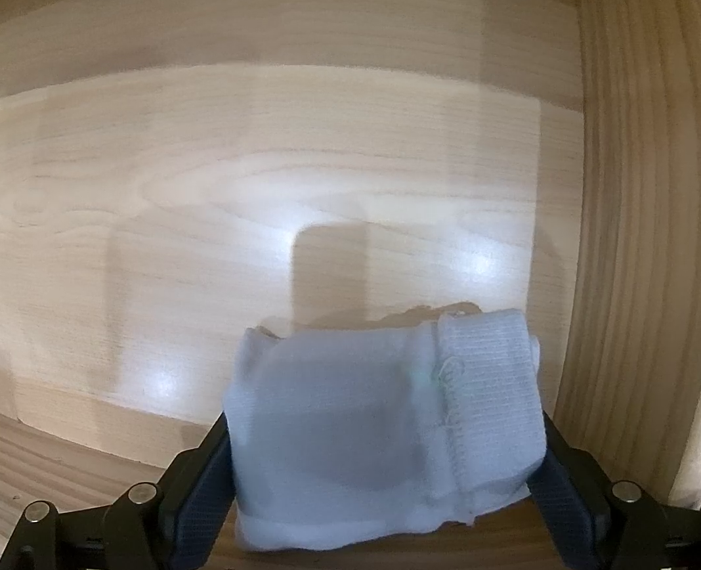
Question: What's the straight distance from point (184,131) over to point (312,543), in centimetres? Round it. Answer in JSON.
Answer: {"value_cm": 16}

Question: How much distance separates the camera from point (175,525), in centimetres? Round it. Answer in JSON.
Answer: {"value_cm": 7}

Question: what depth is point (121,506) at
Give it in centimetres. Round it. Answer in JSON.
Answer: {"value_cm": 7}

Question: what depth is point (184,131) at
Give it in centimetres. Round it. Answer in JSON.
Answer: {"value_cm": 15}

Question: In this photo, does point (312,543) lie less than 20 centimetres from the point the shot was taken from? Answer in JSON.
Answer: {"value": true}

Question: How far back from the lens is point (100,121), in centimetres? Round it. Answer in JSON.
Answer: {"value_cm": 15}

